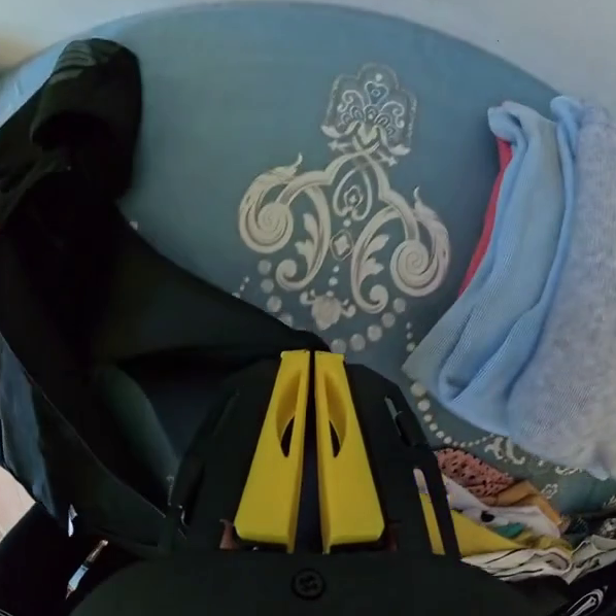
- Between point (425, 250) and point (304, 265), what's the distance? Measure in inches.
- 4.8 inches
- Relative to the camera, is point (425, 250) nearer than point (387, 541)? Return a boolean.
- false
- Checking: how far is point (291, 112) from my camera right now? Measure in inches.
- 10.8 inches
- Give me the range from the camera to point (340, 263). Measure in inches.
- 11.1 inches
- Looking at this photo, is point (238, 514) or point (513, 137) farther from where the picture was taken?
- point (513, 137)
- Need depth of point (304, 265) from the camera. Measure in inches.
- 11.2 inches
